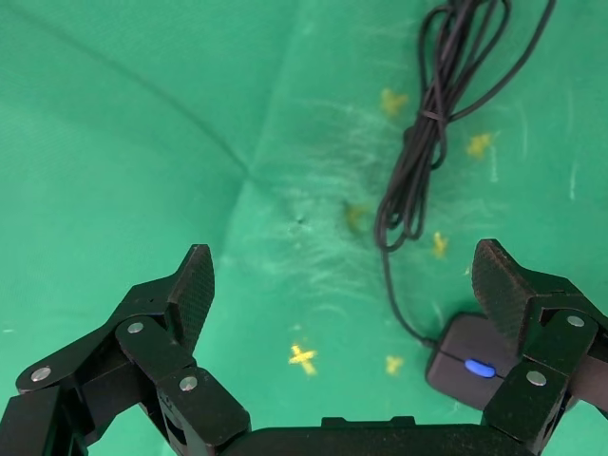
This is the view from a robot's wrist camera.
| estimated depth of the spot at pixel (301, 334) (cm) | 24.0 |
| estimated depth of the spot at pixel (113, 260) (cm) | 21.0 |
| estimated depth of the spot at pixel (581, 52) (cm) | 22.2 |
